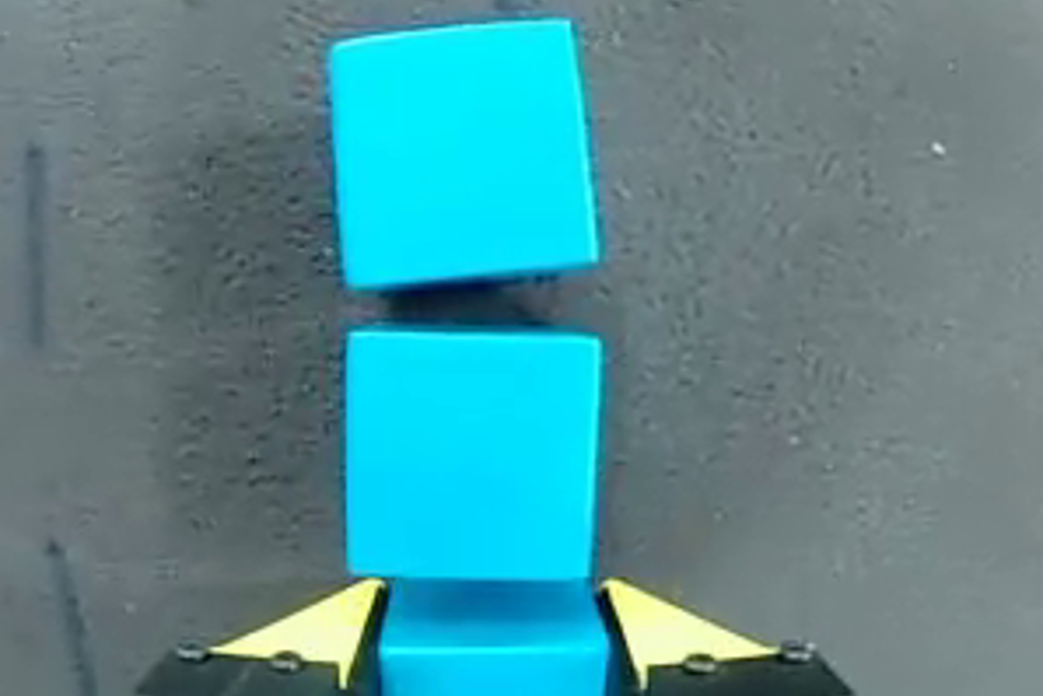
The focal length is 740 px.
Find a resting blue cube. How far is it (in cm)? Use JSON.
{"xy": [463, 138], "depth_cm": 8.3}
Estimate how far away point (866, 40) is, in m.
0.115
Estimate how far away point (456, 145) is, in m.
0.083
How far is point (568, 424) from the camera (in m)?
0.084
